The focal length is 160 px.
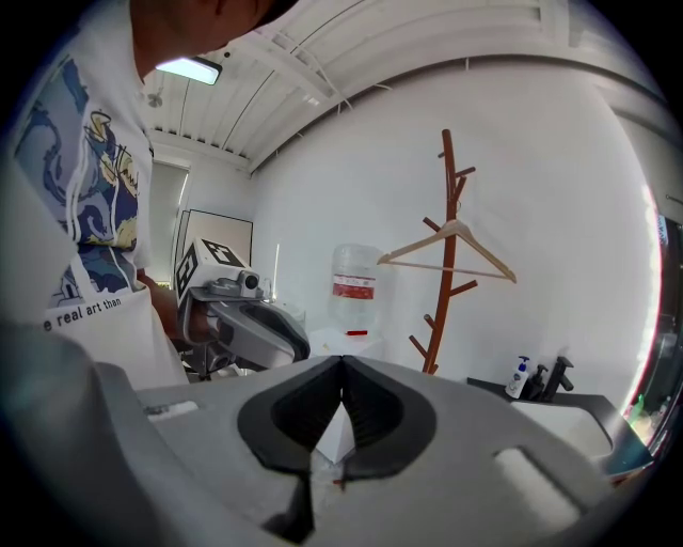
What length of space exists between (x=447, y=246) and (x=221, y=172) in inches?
128.93

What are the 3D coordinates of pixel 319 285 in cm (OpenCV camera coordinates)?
(-18.3, 7.6, 121.6)

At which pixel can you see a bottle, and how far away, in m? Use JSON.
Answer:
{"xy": [351, 295], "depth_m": 0.736}

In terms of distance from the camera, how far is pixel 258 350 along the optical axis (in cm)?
11.9

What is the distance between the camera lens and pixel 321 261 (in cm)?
121.0

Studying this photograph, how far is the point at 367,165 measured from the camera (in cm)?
96.6

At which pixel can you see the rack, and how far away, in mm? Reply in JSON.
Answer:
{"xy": [440, 311], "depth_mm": 441}

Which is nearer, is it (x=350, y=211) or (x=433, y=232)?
(x=433, y=232)

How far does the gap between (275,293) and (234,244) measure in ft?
3.973

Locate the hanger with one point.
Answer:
(486,251)

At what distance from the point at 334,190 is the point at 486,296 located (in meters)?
1.175

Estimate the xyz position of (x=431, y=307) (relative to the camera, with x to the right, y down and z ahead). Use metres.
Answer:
(0.425, 0.151, 0.712)

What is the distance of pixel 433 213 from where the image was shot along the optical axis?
2.335ft

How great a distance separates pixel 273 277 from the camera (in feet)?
5.603

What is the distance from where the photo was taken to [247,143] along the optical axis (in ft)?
5.917

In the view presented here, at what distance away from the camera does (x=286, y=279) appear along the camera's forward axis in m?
1.528

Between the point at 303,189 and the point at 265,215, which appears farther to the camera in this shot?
the point at 265,215

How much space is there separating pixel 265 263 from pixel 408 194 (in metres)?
1.739

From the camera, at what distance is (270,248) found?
5.872ft
